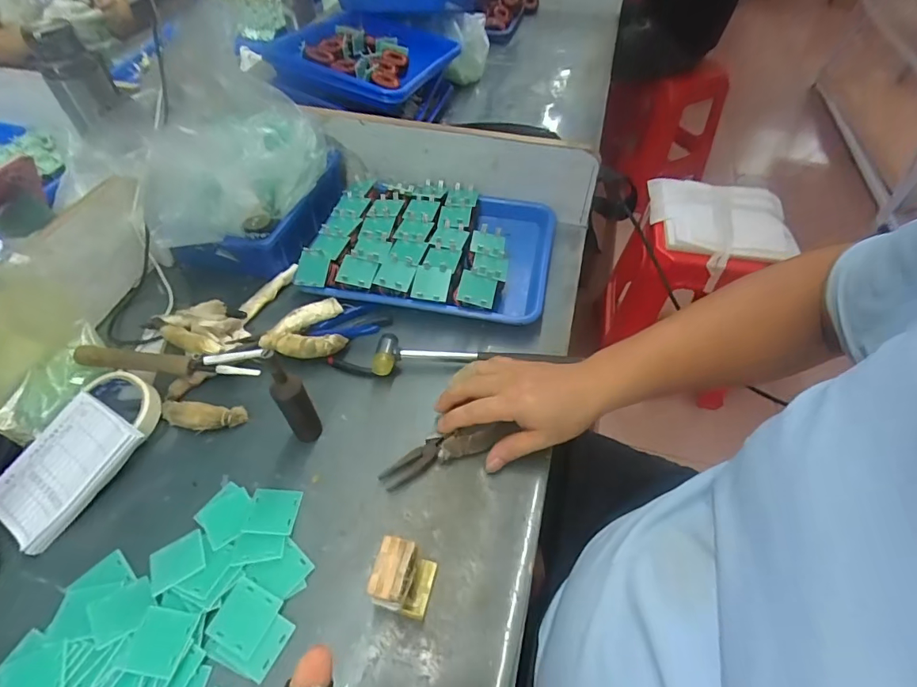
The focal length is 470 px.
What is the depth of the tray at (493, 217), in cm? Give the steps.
Edges: (300, 287), (533, 321)
Physical size ≈ 33.5 cm
Size in pixels = √((533 - 300)² + (321 - 287)²) = 235 px
Distance from the camera = focal length × physical size / size in pixels = 470 × 33.5 / 235 = 67.0 cm
